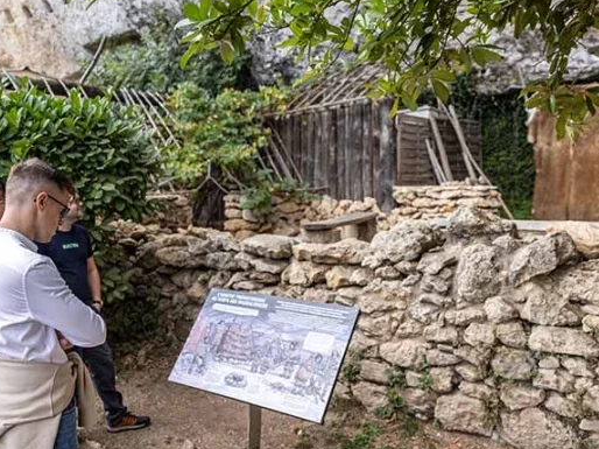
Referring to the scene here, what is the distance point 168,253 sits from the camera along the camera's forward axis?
5.37 metres

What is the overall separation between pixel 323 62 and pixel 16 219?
1624 mm

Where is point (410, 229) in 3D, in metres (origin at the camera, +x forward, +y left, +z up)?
(4.24, -0.83, -0.03)

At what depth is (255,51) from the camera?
463 inches

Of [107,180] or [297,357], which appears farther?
[107,180]

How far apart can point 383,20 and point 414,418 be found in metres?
2.72

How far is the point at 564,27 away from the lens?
86.0 inches

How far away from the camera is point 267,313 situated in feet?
10.6

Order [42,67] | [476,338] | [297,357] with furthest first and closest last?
[42,67]
[476,338]
[297,357]

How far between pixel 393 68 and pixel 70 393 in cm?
195

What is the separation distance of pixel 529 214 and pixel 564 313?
27.7 feet

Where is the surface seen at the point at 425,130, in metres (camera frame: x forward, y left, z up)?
(10.19, -2.28, 1.71)

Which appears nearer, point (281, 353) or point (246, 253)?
point (281, 353)

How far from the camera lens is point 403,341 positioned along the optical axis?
4.04 m

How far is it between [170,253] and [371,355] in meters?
2.24

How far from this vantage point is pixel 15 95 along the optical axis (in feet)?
14.6

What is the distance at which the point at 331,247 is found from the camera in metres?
4.53

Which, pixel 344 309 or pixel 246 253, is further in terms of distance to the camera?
pixel 246 253

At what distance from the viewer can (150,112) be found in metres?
9.74

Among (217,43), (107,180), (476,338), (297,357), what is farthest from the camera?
(107,180)

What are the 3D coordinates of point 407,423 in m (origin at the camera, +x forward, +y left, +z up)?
(3.93, -0.74, -1.37)

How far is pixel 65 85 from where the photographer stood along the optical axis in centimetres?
909

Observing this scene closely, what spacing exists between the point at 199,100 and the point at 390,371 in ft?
22.0
